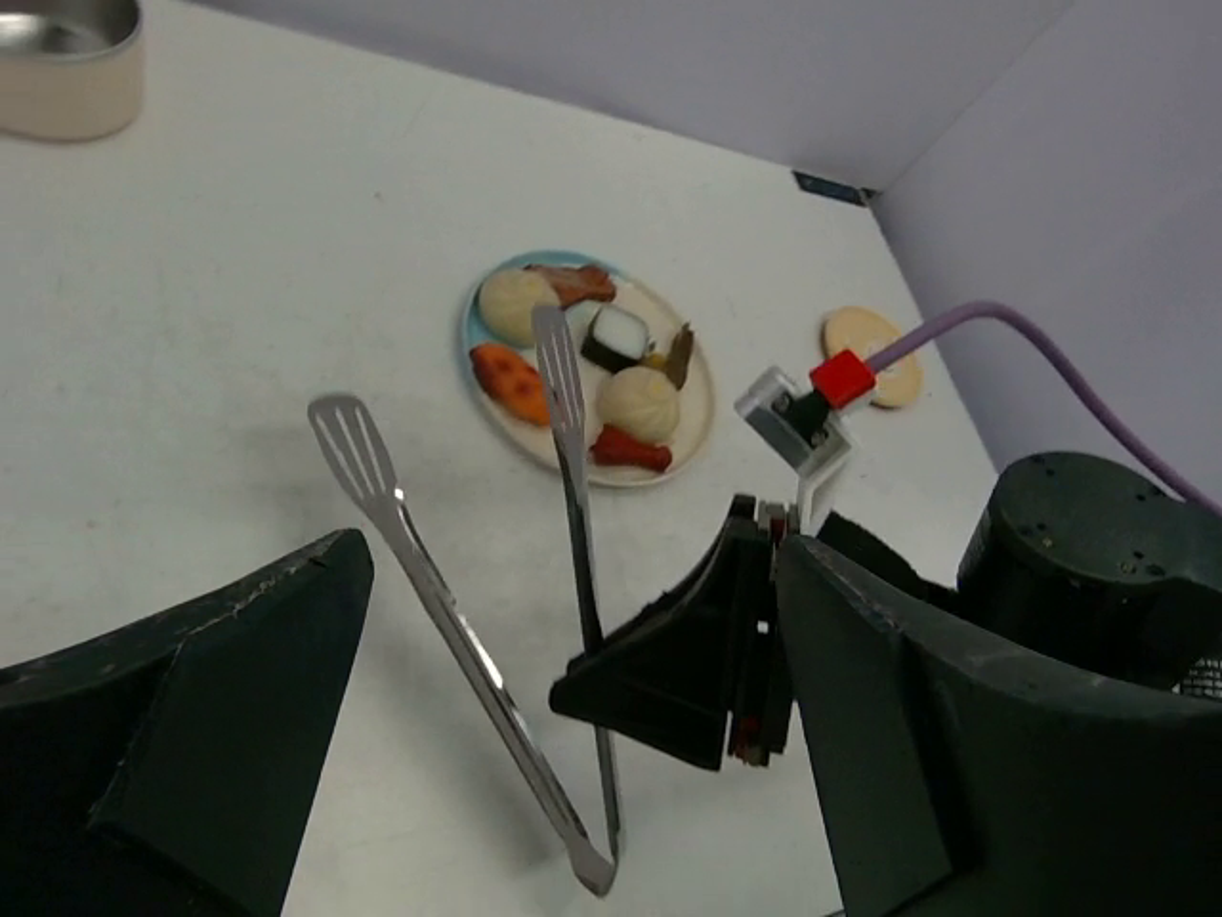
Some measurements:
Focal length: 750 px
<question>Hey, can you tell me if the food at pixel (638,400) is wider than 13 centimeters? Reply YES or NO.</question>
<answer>NO</answer>
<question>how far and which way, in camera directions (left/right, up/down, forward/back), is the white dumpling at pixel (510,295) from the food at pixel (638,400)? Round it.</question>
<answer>9 centimeters to the left; 7 centimeters up; 0 centimeters back</answer>
